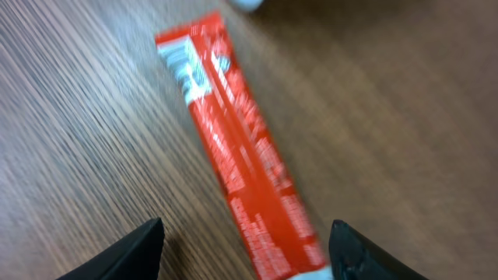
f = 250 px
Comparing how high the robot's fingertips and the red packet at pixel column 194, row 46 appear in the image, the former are lower.
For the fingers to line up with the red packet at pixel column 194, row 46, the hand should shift 25 millimeters to the left.
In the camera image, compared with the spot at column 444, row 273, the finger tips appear higher.
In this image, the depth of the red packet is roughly 119 millimeters.
